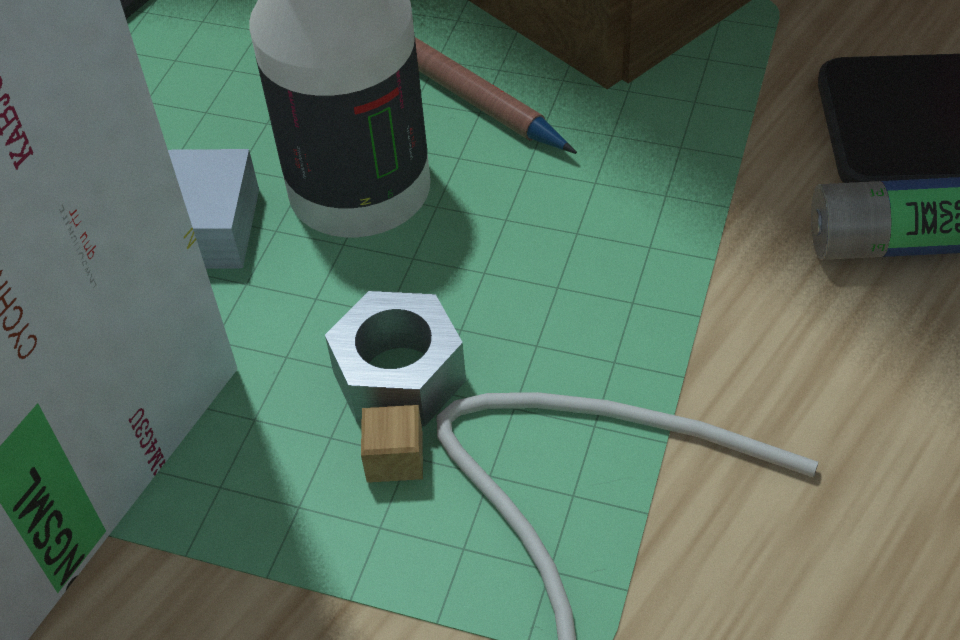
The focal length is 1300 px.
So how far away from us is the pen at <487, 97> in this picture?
49.9 cm
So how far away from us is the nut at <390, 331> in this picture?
42.8 cm
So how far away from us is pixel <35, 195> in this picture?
31.3 cm
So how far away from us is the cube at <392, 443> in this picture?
39.0 cm
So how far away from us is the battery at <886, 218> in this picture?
43.2 cm
